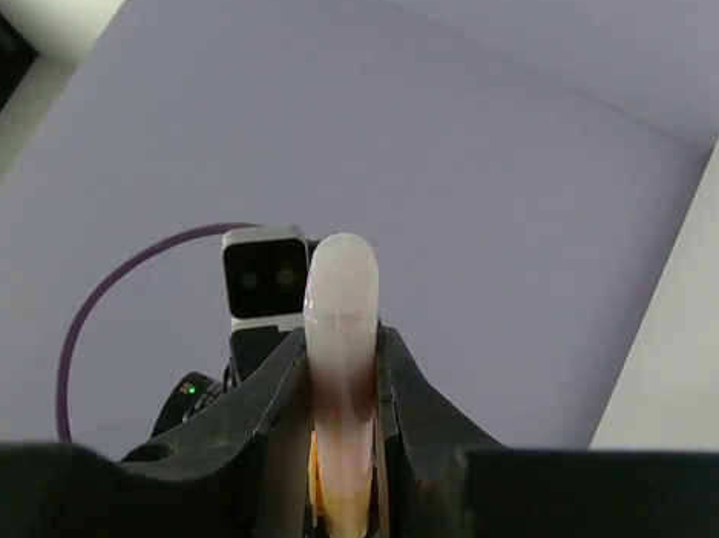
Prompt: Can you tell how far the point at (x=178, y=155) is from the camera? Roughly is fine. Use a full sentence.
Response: By my estimate, the point at (x=178, y=155) is 856 mm from the camera.

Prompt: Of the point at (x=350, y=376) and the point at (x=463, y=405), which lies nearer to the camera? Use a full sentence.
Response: Between the point at (x=350, y=376) and the point at (x=463, y=405), the one that comes first in depth is the point at (x=350, y=376).

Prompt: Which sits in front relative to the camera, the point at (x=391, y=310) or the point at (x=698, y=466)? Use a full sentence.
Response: Between the point at (x=391, y=310) and the point at (x=698, y=466), the one closer to the camera is the point at (x=698, y=466).

